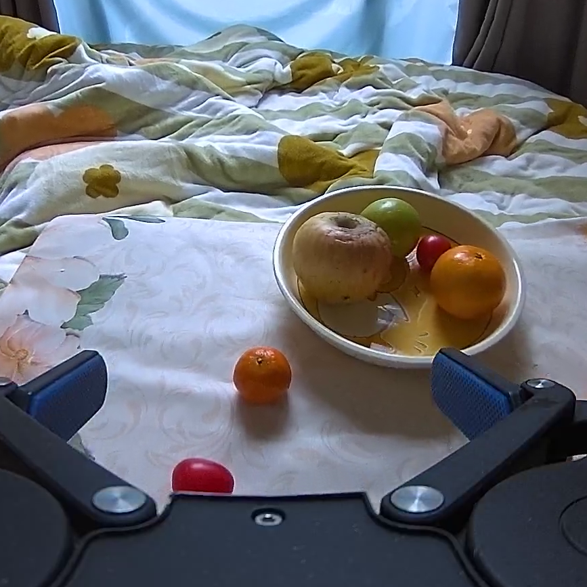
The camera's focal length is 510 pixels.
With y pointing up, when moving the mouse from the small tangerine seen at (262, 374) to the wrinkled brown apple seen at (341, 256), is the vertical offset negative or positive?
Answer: positive
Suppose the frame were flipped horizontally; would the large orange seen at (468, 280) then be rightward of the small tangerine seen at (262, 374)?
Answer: no
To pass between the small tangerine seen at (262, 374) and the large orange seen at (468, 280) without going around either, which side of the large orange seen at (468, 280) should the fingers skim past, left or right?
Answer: left
